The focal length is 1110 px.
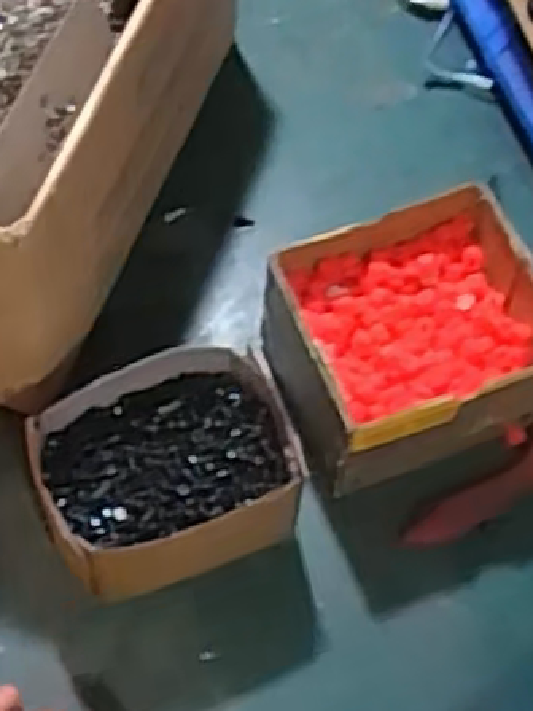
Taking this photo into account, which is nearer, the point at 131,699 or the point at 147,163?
the point at 131,699

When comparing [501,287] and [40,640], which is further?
[501,287]

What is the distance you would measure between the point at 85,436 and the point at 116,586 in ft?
0.299

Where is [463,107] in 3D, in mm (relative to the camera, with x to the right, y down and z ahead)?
(152, -191, 881)

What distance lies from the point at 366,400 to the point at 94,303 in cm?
18.9

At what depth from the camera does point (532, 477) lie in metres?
0.719

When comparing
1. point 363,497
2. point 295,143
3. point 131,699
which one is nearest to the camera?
point 131,699

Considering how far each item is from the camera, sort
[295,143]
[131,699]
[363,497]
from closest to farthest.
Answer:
1. [131,699]
2. [363,497]
3. [295,143]

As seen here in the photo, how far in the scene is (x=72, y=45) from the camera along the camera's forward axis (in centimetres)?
70.0

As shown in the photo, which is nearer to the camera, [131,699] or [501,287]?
[131,699]

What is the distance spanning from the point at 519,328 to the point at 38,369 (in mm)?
300

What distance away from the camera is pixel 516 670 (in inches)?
25.93

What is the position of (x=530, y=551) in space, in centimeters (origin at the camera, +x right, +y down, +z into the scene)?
(16.6, 12.3, 69.7)

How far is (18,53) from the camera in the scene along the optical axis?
746 mm

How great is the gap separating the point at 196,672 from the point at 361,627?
104mm

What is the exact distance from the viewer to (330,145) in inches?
34.56

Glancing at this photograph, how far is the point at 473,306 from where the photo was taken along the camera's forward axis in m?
0.717

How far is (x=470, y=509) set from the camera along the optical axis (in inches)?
27.86

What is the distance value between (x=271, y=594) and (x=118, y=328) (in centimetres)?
25.0

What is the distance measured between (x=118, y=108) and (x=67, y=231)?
0.079 metres

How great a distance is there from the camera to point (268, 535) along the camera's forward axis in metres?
0.683

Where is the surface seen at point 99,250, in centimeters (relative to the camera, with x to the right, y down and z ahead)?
(-10.3, -6.4, 68.8)

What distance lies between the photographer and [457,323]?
712 millimetres
